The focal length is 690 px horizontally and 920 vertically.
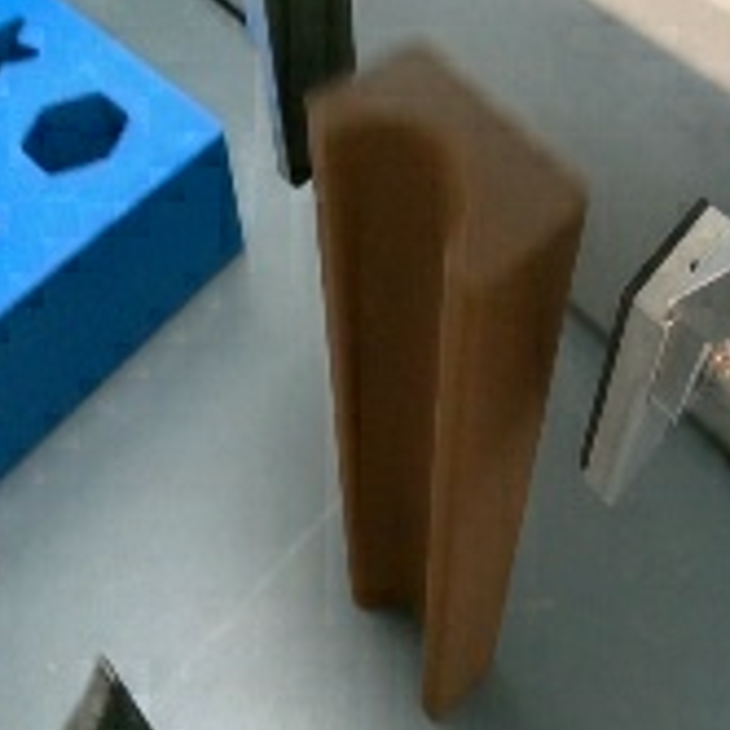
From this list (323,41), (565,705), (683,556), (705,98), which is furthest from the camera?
(705,98)

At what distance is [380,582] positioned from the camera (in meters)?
0.23

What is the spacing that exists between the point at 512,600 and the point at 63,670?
15.5 centimetres

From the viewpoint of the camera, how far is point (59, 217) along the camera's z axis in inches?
10.70

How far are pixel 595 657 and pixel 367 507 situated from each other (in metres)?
0.09

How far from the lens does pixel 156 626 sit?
241 mm

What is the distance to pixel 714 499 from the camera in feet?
0.83

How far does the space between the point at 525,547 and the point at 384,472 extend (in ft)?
0.27

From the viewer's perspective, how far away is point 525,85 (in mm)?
314

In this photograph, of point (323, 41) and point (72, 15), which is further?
point (72, 15)

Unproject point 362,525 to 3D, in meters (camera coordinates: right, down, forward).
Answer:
(0.000, 0.037, 0.208)

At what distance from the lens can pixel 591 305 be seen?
0.959 ft

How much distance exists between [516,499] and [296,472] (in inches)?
4.87

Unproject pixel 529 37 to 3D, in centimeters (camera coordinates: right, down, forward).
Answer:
(7.6, -11.2, 31.3)

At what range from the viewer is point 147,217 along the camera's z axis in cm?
28.2

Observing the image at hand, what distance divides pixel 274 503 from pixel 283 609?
3.4 cm

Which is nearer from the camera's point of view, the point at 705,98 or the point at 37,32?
the point at 705,98

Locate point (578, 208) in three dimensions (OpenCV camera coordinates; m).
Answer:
(0.036, -0.020, 0.114)

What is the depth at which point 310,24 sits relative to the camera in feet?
0.42

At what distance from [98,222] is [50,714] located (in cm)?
13.3

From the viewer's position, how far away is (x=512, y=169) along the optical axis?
0.12 meters

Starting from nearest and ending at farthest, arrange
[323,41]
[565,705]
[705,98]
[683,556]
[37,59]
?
[323,41] → [565,705] → [683,556] → [705,98] → [37,59]

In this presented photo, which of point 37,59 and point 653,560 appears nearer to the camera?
point 653,560
